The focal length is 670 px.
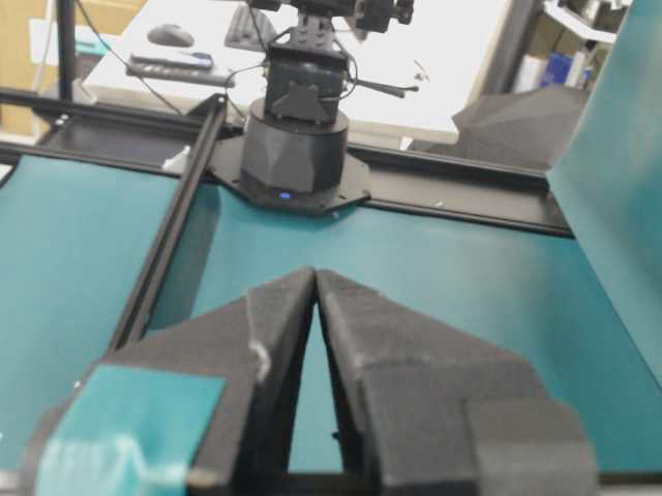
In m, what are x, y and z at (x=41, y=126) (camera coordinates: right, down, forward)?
(-0.418, -0.193, 0.987)

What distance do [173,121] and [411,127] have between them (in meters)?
0.76

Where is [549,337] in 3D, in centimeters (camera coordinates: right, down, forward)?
(22.6, 8.1, 68.0)

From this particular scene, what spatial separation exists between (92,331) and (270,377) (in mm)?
507

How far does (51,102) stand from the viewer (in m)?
0.93

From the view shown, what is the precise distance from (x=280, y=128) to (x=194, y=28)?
1.08m

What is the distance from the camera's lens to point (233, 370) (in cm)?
8.9

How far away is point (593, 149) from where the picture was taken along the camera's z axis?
0.87 metres

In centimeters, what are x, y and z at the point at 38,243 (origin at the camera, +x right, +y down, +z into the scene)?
(-28.0, -1.4, 65.4)

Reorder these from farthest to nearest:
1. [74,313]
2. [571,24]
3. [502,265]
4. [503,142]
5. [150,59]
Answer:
[571,24], [503,142], [150,59], [502,265], [74,313]

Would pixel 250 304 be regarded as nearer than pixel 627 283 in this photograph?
Yes

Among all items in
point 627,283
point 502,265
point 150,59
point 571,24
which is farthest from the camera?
point 571,24

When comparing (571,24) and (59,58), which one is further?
(571,24)

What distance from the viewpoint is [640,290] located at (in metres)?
0.70

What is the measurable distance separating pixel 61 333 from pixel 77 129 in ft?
1.42

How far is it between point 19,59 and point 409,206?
5.521ft

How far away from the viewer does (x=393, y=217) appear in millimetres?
842

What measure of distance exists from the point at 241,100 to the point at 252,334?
3.454ft

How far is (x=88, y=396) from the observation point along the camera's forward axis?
2.91 inches

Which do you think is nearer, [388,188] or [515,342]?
[515,342]

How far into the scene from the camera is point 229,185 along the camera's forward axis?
32.03 inches

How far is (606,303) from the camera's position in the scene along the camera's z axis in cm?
75.9

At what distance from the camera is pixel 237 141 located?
3.044 feet
